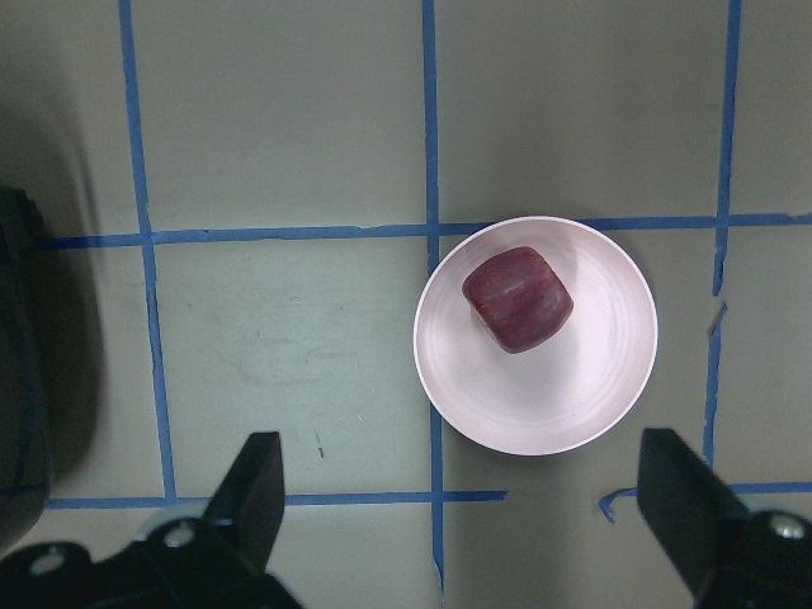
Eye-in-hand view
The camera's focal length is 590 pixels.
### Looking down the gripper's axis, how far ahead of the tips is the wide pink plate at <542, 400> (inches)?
around 13 inches

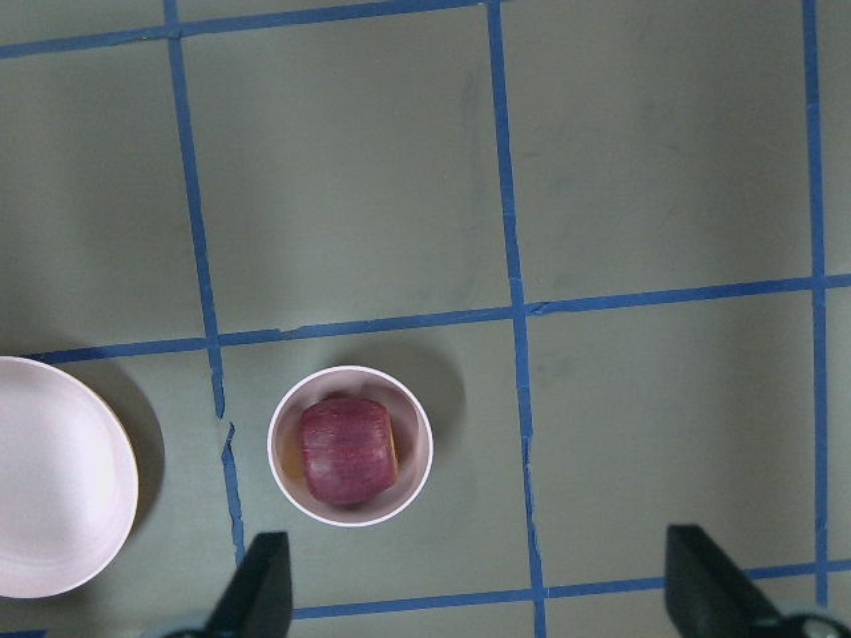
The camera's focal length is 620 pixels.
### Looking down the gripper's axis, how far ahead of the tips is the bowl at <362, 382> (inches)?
around 12 inches

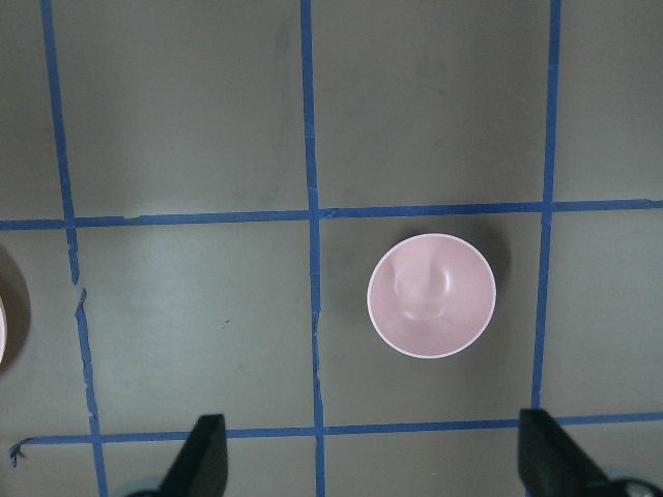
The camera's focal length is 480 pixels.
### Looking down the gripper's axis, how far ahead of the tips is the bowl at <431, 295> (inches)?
around 13 inches

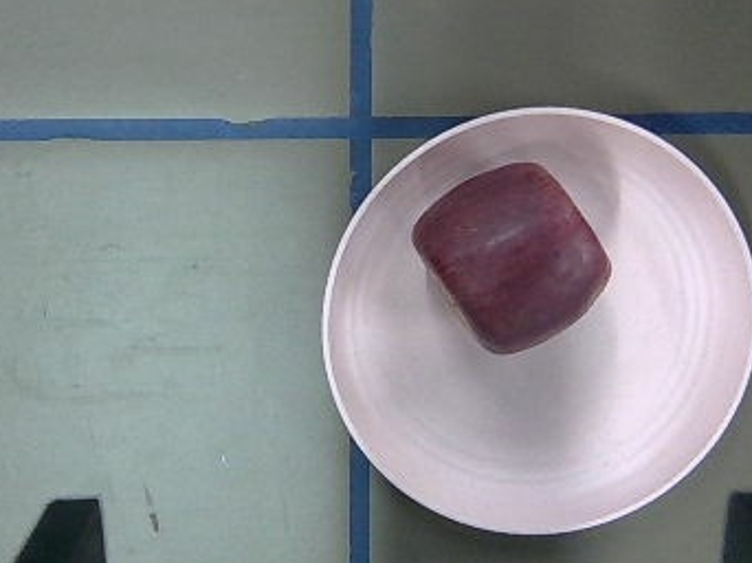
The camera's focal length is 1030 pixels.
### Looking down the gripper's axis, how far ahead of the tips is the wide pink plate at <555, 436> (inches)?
around 13 inches

